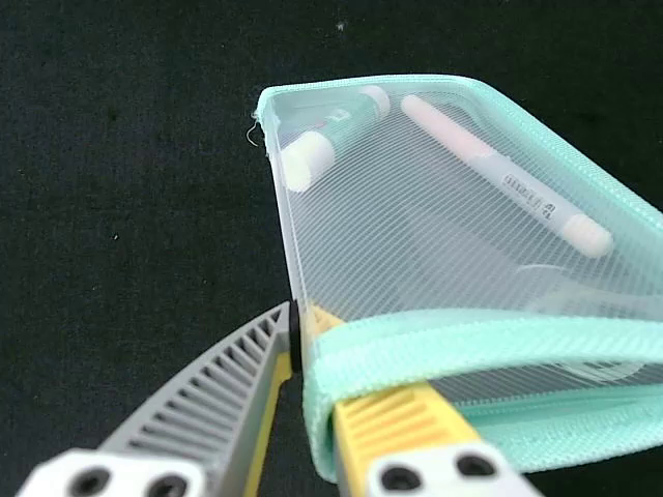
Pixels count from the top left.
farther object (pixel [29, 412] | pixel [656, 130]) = pixel [656, 130]
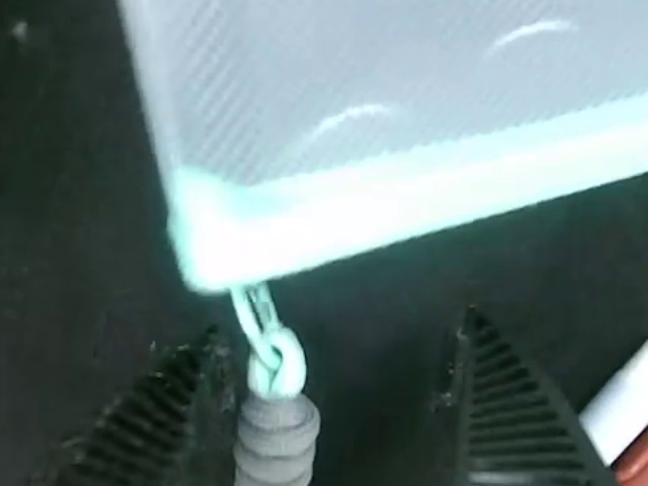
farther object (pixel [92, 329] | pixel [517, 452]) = pixel [92, 329]
